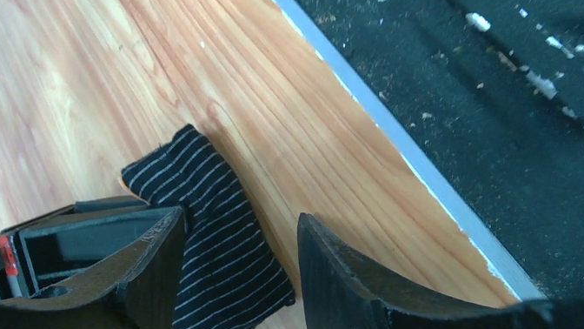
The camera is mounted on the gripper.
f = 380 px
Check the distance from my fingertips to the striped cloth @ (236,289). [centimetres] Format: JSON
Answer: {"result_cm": 3.8}
